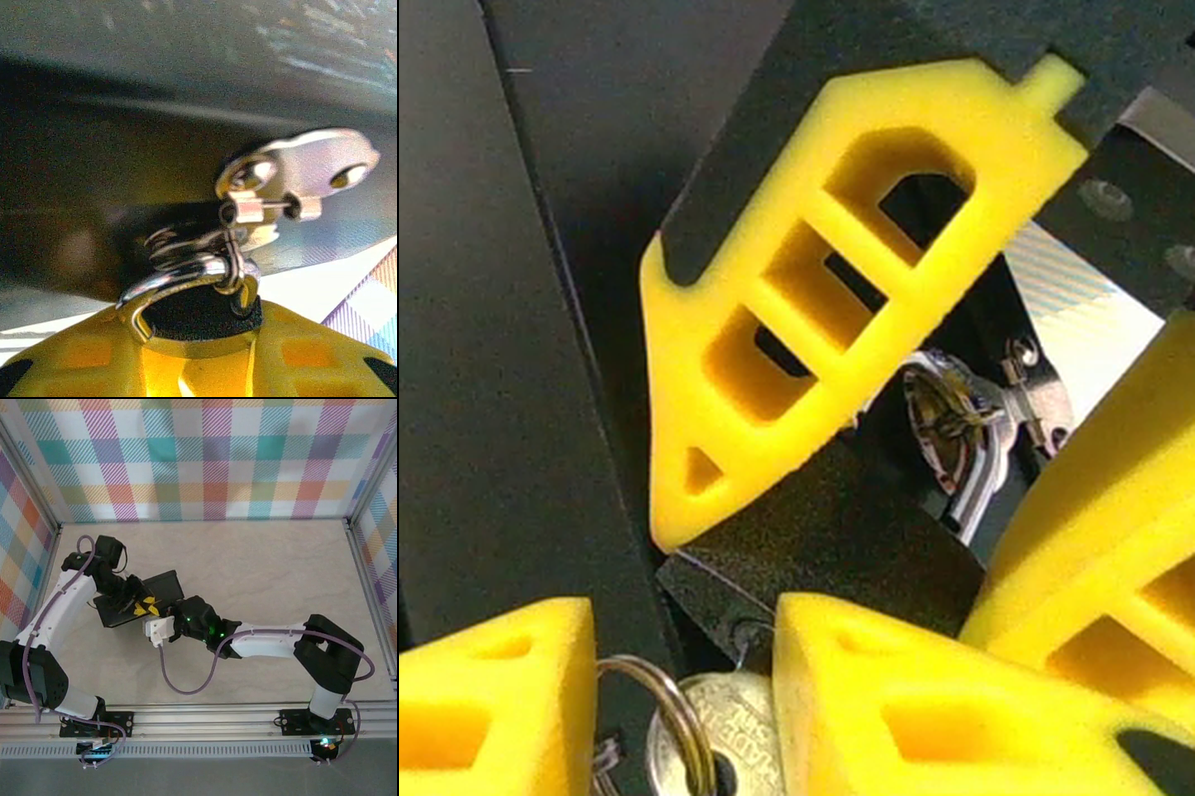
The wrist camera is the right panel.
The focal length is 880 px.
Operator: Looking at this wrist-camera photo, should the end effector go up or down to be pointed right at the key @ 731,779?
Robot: down
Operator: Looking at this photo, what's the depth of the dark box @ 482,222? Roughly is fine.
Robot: 0.14 metres
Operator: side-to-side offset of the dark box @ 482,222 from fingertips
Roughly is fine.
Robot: left by 0.03 metres
